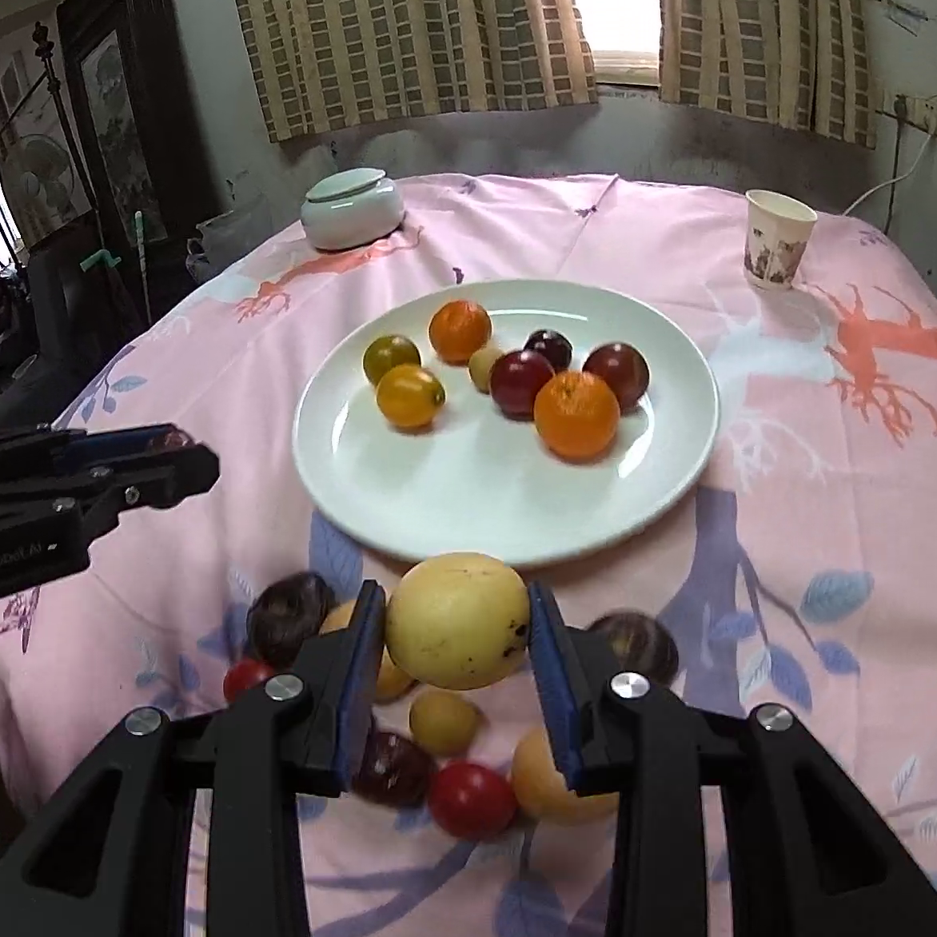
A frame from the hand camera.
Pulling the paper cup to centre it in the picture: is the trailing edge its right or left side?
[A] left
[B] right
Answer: [B] right
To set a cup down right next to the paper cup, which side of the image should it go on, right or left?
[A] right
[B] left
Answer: [A] right
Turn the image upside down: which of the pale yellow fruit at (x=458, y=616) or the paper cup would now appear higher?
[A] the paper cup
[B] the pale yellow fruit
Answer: [B] the pale yellow fruit
